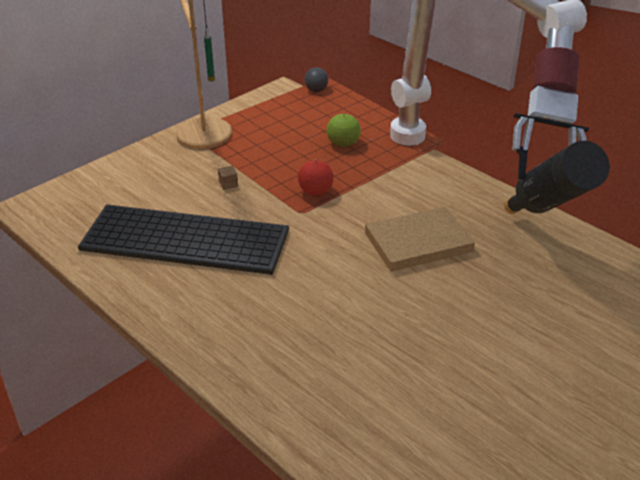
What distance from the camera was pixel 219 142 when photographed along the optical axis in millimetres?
1735

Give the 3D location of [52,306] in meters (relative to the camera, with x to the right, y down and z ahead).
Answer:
(-0.693, 0.172, 2.116)

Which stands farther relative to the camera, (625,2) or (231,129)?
(625,2)

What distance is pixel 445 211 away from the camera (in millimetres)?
1522

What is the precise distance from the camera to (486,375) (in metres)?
1.23

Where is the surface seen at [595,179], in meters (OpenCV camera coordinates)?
(0.416, -0.091, 1.233)

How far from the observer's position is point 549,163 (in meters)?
1.28

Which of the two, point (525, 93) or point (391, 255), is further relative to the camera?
point (525, 93)

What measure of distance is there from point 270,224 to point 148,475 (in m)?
0.99

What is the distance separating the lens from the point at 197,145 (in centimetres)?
172.5

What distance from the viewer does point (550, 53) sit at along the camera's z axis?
1.40 metres

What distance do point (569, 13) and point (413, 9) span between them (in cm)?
29.7

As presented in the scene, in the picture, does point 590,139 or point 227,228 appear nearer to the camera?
point 227,228

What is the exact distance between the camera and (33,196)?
160.0 cm

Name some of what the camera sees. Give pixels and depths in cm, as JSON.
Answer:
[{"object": "marker", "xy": [209, 55], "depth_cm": 150.2}, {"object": "keyboard", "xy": [186, 239], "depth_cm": 146.5}]

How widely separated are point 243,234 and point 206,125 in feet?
1.33

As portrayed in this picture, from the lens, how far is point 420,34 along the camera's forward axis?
62.35 inches

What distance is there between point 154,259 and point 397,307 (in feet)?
1.44
